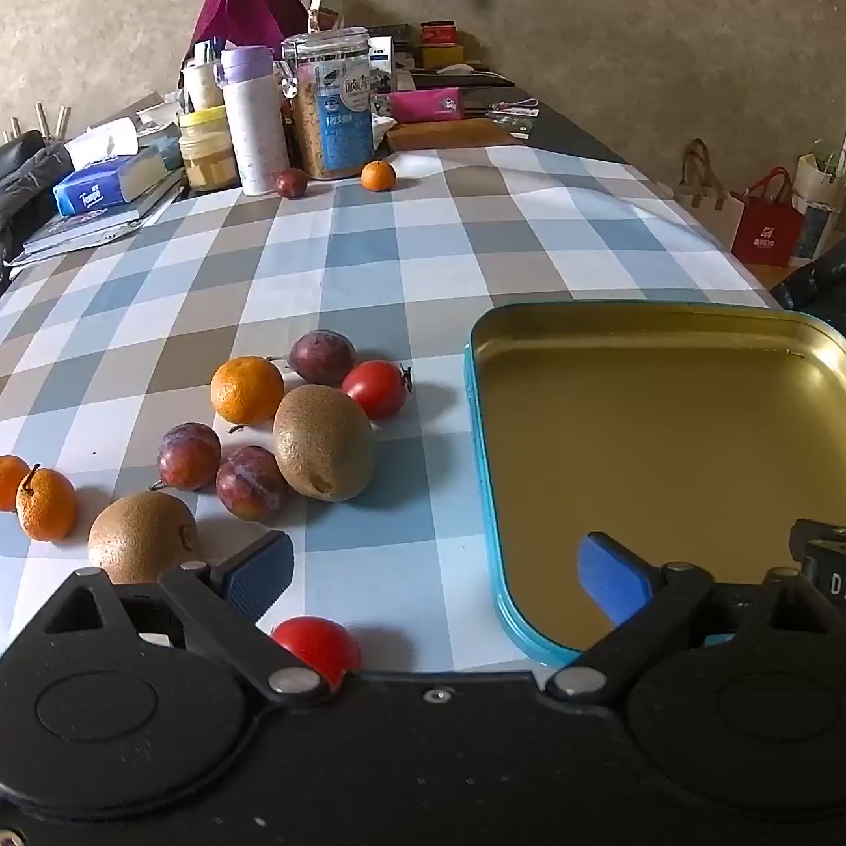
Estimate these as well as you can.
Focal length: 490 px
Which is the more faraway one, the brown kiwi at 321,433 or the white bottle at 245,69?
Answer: The farther one is the white bottle.
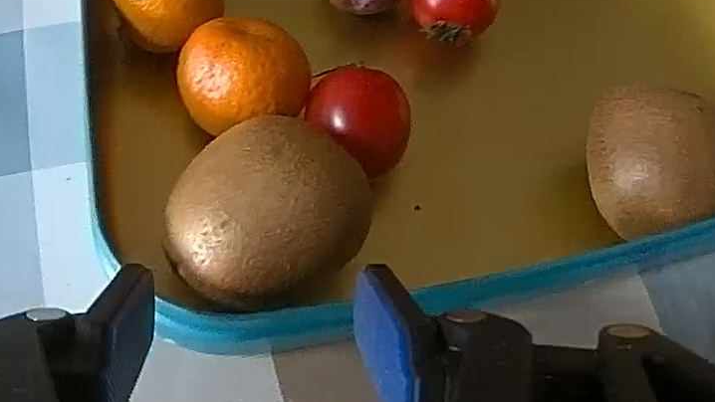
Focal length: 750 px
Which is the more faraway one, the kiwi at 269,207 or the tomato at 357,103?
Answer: The farther one is the tomato.
